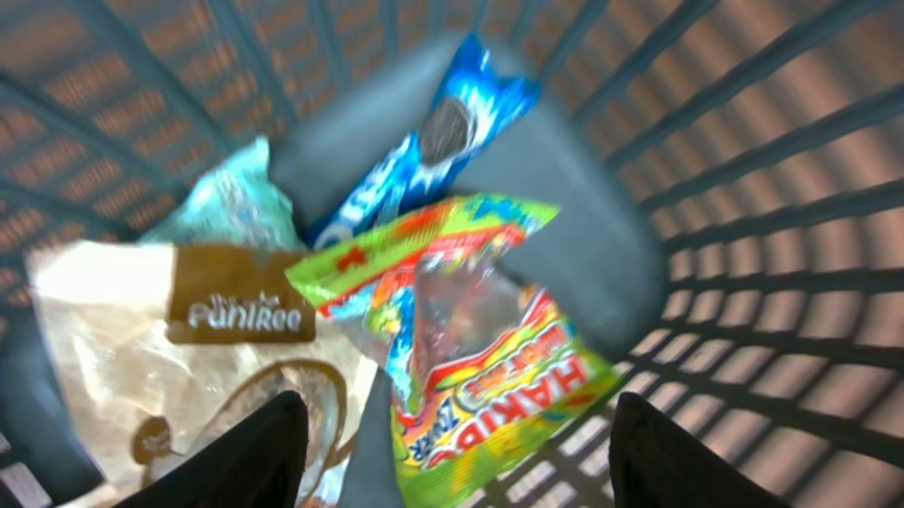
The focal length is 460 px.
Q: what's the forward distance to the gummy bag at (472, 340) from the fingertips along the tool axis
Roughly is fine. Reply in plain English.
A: 13 centimeters forward.
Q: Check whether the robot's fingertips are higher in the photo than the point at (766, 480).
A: Yes.
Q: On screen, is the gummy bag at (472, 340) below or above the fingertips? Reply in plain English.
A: In the image, the gummy bag at (472, 340) is above the fingertips.
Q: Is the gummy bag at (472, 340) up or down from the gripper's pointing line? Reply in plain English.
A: The gripper should go down.
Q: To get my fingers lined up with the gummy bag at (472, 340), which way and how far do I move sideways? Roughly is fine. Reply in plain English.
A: Just about 1 centimeter right.
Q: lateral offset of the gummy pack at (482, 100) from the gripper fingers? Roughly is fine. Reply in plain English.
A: Just about 2 centimeters right.
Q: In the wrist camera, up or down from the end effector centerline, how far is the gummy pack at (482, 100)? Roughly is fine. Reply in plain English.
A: Around 3 centimeters up, I think.
